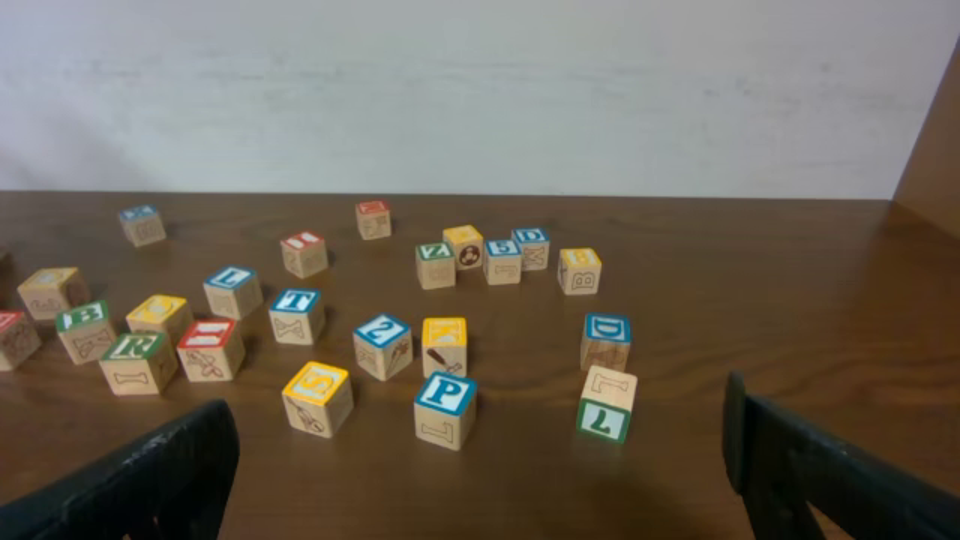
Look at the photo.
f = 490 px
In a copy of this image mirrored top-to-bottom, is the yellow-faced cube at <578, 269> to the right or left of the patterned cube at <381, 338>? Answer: right
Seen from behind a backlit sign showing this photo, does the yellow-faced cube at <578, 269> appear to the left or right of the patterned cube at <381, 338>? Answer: left
